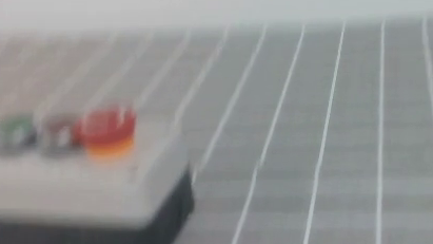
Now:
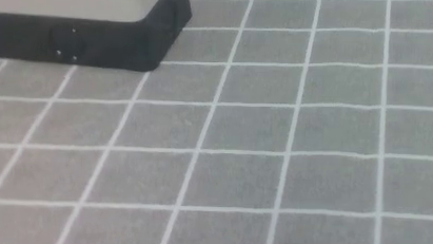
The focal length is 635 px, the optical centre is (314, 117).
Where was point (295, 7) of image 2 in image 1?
[292, 198]
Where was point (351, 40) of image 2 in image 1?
[345, 231]
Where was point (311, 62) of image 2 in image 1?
out of view
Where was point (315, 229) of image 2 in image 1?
out of view
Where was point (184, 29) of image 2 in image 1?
[187, 222]
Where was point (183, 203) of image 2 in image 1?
out of view
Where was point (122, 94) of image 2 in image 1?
out of view
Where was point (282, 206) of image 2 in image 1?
out of view
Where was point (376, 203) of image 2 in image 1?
out of view
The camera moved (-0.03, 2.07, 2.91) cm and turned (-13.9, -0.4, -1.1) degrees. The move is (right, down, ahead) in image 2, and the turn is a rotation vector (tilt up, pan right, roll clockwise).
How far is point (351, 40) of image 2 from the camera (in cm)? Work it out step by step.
Same point in image 1: (345, 231)
Lens distortion: small
Without the rotation = (345, 231) rotated by (13.9, 0.4, 1.1) degrees = (348, 76)
Parallax in y = 76 - 40 = 36 px
Pixels from centre = 76 - 117 = -41 px
Depth = (focal length × move down - pixels from centre × move ahead) / parallax = (635 × 2.07 - (-41) × 2.91) / 36 = (1314.45 - (-119.31)) / 36 = 1433.76 / 36 = 39.8 cm
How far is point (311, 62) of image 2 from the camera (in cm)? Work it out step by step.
Same point in image 1: out of view, so can't triangulate
Estimated depth ≈ 38.7 cm
